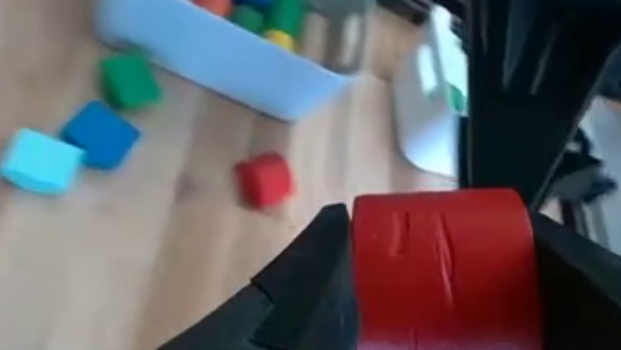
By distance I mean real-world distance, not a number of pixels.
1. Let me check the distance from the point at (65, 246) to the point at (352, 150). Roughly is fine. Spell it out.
twenty-four centimetres
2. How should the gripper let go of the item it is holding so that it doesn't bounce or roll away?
Lower it to the surface, then open slowly
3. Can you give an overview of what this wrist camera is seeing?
A black gripper is holding a red block close to the camera above a wooden surface. Several loose blocks in light blue, blue, green and red lie on the surface. Behind them are a pale container filled with colorful pieces and another whitish container, both blurry.
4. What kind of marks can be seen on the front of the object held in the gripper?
Dark scratch-like streaks
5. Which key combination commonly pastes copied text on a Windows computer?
Ctrl+V
